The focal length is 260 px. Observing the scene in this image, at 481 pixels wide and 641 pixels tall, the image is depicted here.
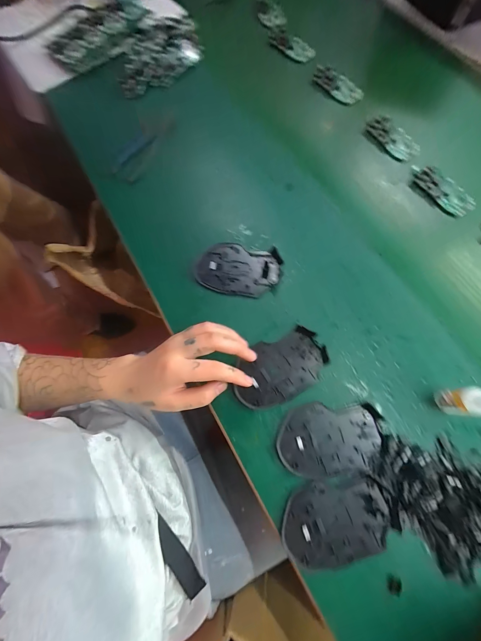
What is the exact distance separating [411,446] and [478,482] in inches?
2.53

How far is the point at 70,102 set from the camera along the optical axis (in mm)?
546

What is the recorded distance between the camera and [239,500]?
0.404 metres

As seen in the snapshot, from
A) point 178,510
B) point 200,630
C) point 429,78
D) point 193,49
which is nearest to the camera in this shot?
point 178,510

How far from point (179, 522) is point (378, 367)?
1.005ft

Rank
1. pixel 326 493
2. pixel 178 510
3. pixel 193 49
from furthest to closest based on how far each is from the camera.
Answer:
pixel 193 49, pixel 178 510, pixel 326 493

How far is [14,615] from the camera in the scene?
15.0 centimetres

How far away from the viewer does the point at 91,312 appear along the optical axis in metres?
1.047

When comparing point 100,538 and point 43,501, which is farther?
point 100,538

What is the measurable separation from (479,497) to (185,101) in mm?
752

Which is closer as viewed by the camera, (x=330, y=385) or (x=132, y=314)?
(x=330, y=385)

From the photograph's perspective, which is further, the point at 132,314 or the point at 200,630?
the point at 132,314

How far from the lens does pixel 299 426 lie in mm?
290

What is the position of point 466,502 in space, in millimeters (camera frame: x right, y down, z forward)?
(222, 178, 253)

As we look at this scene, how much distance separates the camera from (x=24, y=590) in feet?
0.523

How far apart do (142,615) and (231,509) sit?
0.593 feet

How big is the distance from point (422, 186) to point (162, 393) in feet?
1.538

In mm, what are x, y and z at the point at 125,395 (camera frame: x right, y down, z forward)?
(-129, 84, 291)

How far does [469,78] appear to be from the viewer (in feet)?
1.670

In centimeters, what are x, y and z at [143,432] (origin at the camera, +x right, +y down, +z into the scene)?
(-13.1, 15.2, 35.0)

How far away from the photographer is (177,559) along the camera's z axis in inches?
12.17

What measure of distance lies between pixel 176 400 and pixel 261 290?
173 millimetres

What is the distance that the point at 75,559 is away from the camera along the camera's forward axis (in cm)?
19.6
